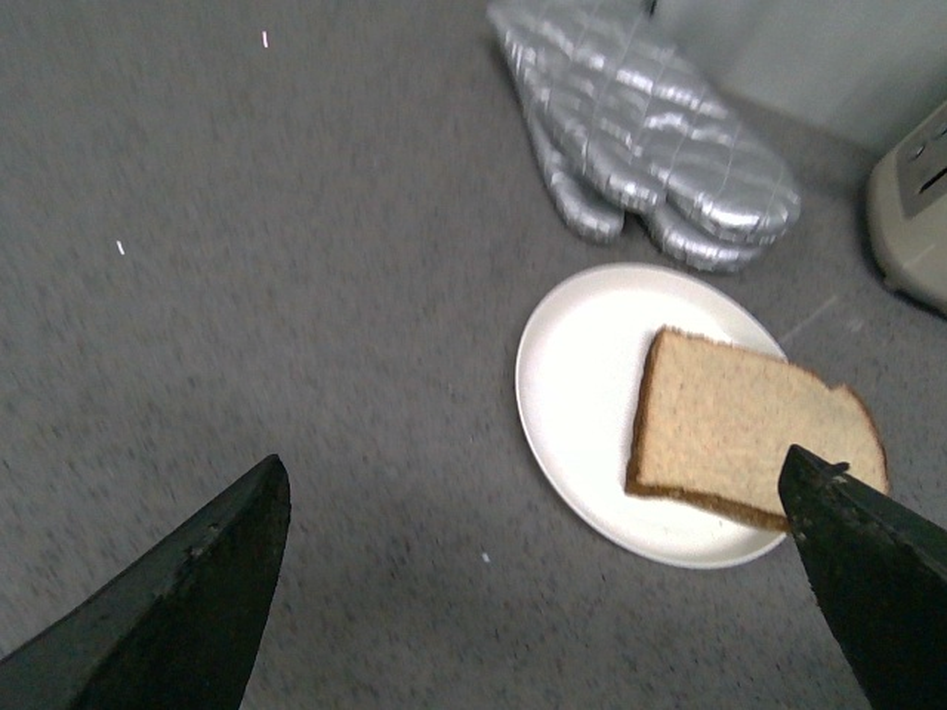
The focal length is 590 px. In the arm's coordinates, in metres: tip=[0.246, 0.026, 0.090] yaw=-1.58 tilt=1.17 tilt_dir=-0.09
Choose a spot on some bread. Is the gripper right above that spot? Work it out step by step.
Bread: at (740, 429)
Going straight down, the gripper lands at: (396, 668)
Gap right in the picture ≈ 0.180 m
Gap up in the picture ≈ 0.124 m
Picture right, in the arm's axes = (cos(yaw), sin(yaw)) = (cos(-1.58), sin(-1.58)) = (-0.009, -1.000)
Picture up, in the arm's axes = (-sin(yaw), cos(yaw)) = (1.000, -0.009)
Move = gap right × picture right + gap up × picture up = 0.180 × (-0.009, -1.000) + 0.124 × (1.000, -0.009) = (0.122, -0.181) m
Goal = tip + move = (0.246, 0.026) + (0.122, -0.181) = (0.368, -0.155) m
Length of the move = √(0.122² + (-0.181)²) = 0.218 m
Lined up (within 0.02 m)? 0.218 ≥ 0.02, so no
